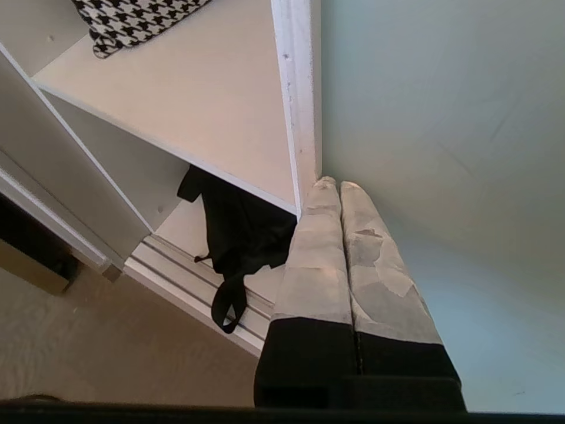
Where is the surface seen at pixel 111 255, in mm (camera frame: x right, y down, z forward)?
(-382, 97, 874)

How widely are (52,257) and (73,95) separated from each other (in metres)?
0.580

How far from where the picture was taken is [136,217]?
0.893 m

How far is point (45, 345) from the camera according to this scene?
90.6 cm

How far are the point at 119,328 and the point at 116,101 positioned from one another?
23.90 inches

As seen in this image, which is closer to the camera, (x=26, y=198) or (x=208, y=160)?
(x=208, y=160)

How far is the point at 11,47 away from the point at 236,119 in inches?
12.94

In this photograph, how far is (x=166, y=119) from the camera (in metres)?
0.478

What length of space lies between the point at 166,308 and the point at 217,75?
62.1 centimetres

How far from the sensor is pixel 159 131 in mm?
471

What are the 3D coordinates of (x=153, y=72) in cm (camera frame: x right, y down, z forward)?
(-17.4, -18.9, 52.5)

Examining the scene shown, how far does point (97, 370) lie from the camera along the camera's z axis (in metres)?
0.867

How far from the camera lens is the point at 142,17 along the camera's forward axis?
540 millimetres

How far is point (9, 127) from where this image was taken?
582mm

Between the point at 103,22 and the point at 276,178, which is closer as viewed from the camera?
the point at 276,178

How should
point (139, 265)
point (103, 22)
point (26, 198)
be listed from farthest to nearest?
point (139, 265) > point (26, 198) > point (103, 22)

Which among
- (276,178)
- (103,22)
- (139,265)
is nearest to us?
(276,178)

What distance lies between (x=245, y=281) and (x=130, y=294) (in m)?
0.307

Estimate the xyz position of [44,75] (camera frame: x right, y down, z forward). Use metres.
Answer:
(-0.336, -0.193, 0.553)

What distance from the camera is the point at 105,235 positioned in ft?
2.709

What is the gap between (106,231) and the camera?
2.709 feet

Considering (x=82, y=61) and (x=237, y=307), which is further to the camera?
(x=237, y=307)

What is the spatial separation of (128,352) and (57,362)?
0.526 feet
